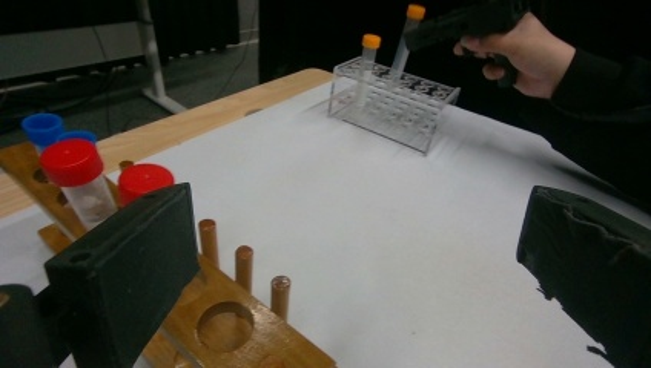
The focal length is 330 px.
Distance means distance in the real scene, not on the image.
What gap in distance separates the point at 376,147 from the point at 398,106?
0.194 ft

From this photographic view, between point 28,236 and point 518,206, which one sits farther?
point 518,206

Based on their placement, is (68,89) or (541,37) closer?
(541,37)

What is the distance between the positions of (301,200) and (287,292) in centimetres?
16.8

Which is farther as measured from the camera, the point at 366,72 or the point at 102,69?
the point at 102,69

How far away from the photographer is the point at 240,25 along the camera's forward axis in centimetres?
257.4

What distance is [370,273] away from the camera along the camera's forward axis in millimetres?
276

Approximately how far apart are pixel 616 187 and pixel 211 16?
8.149ft

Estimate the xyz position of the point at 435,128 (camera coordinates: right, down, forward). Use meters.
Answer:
(0.134, -0.070, 0.408)

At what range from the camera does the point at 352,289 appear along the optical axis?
0.859ft

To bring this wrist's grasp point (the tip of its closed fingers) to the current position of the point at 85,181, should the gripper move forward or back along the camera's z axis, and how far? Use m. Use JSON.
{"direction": "forward", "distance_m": 0.030}

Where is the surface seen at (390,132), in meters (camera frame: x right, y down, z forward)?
(0.090, -0.072, 0.461)

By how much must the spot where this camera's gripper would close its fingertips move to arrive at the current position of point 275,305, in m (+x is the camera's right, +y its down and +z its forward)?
(-0.036, 0.057, 0.063)

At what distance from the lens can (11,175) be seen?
0.645 ft

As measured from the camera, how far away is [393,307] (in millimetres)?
253

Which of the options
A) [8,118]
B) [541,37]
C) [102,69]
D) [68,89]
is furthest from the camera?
[102,69]

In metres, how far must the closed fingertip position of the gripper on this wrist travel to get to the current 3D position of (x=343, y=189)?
0.247

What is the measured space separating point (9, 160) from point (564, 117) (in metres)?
0.543

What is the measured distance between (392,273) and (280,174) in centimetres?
16.3

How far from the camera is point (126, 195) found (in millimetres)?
135

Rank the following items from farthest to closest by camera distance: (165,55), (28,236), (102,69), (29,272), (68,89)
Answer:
(165,55)
(102,69)
(68,89)
(28,236)
(29,272)

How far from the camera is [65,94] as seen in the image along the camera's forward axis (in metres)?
1.687

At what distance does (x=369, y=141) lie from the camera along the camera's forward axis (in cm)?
44.7

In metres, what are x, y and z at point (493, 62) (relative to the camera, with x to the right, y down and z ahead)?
(0.211, -0.155, 0.417)

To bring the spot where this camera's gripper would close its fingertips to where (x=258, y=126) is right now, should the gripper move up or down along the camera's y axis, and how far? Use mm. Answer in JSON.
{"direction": "up", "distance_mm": 85}

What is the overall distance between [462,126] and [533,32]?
17.5 centimetres

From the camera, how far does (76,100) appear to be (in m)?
1.648
